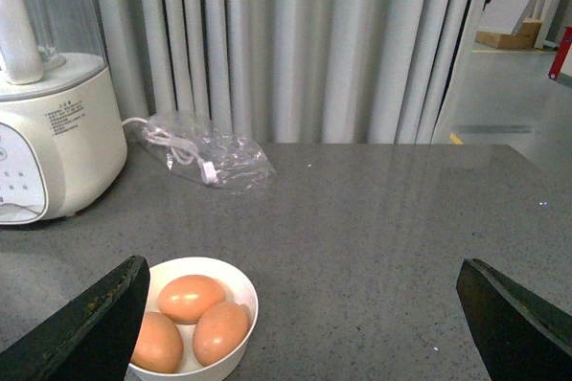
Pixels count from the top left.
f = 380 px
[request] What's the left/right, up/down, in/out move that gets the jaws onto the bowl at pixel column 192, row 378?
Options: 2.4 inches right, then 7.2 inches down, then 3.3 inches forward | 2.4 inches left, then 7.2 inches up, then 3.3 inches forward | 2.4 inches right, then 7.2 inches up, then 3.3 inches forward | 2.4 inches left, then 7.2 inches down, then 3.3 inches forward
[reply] 2.4 inches left, then 7.2 inches down, then 3.3 inches forward
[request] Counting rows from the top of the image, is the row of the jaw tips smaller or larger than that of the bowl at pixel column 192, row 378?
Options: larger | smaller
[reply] smaller
